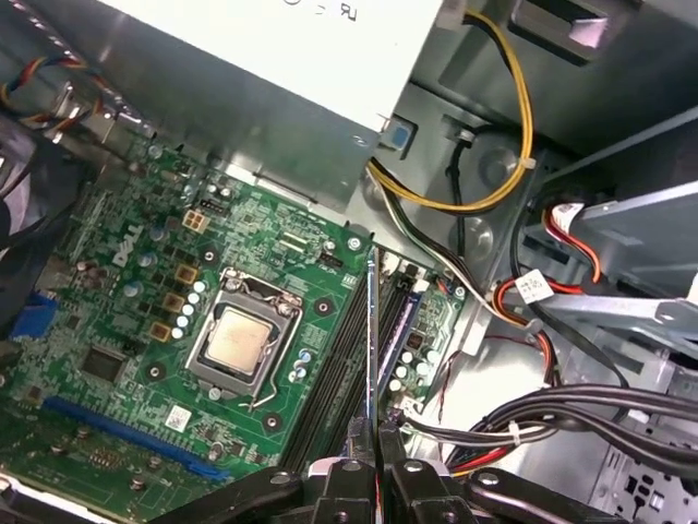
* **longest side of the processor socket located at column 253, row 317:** 7.1 cm
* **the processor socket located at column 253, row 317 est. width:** 4.9 cm
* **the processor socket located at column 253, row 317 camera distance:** 25.5 cm
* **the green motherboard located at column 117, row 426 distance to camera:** 24.3 cm
